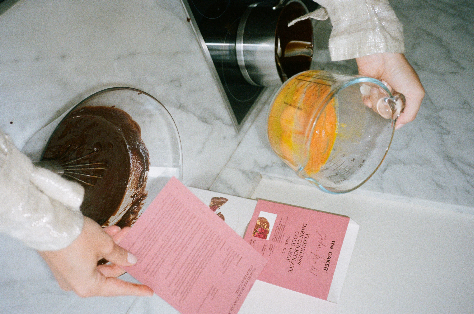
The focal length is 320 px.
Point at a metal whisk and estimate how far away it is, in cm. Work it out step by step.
Location: (71, 167)
Endpoints: (33, 163), (105, 168)
Apparent size = sqrt((105 - 33)**2 + (168 - 163)**2) = 72 px
Actual size ~ 11.0 cm
Distance from the camera = focal length * actual size / apparent size = 320 * 11.0 / 72 = 48.9 cm
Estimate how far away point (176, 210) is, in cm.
67.6
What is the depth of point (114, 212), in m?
0.585
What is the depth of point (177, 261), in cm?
65.3
